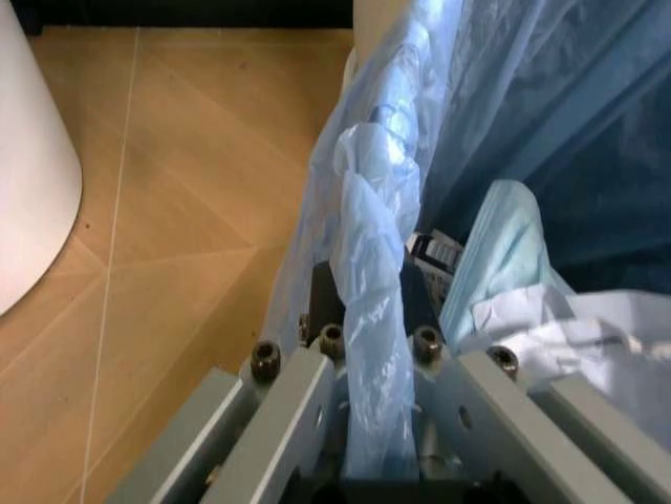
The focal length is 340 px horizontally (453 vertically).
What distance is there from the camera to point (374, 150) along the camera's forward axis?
0.110 metres

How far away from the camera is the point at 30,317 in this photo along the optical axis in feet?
1.359

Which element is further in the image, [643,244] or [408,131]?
[643,244]

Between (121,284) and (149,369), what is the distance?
0.339ft

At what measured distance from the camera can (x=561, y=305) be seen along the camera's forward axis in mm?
161

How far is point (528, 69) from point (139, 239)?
49.0 cm

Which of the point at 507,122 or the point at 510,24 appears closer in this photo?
the point at 510,24

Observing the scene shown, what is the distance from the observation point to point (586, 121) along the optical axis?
179mm

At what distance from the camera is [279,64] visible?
27.32 inches

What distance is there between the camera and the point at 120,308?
0.436 m

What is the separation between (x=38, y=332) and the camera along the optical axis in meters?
0.408

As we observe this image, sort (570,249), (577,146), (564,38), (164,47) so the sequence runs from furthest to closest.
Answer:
(164,47), (570,249), (577,146), (564,38)

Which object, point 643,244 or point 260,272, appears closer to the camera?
point 643,244

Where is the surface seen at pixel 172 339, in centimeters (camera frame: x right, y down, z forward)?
(-20.4, 7.9, 43.0)

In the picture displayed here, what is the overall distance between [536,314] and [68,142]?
583mm

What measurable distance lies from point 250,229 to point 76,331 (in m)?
0.239

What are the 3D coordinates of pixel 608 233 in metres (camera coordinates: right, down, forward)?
(0.163, -0.010, 0.198)

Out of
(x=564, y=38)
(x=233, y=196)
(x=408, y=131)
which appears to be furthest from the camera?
(x=233, y=196)

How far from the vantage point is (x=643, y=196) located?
7.10 inches

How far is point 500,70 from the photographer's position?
0.586 ft

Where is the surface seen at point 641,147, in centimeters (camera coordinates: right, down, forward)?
(15.9, -4.2, 17.2)

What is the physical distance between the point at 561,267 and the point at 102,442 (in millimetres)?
458

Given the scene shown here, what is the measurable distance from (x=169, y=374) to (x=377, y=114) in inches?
15.44
